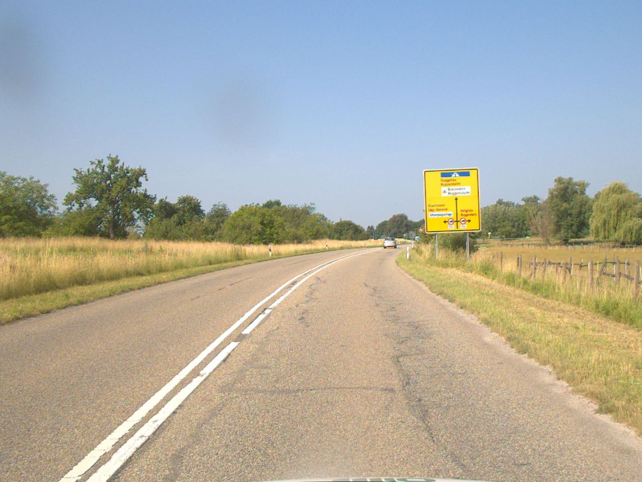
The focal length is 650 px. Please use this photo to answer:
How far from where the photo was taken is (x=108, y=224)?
7012 cm

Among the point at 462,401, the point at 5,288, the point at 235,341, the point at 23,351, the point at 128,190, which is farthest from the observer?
the point at 128,190

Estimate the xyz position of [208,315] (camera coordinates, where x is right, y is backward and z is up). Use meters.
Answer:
(-2.19, -12.71, -1.38)

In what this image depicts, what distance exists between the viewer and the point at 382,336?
9926mm

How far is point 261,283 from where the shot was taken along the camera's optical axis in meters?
21.5

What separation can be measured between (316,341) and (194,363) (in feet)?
7.42

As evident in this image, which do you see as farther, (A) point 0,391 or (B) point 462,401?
(A) point 0,391

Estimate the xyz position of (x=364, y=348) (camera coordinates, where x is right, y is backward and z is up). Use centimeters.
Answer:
(59, -883, -139)

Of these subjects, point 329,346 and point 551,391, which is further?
point 329,346

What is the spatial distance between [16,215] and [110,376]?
239 feet

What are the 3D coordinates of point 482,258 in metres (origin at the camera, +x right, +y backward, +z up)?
(8.03, -31.92, -0.85)

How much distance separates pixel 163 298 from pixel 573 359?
11.3 m

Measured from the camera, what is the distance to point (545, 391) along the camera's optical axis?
641 cm

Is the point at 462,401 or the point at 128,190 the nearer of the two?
the point at 462,401

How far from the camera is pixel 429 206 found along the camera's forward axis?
3638 cm

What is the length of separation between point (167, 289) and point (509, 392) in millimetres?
14373

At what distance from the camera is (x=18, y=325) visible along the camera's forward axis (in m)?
11.6

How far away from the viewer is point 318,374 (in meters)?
7.29

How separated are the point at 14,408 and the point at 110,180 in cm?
6701

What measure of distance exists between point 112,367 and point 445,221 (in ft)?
99.2

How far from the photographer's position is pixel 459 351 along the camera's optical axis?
28.1ft

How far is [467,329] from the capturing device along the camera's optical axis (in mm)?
10503

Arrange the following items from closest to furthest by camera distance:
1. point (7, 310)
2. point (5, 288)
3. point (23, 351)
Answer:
1. point (23, 351)
2. point (7, 310)
3. point (5, 288)
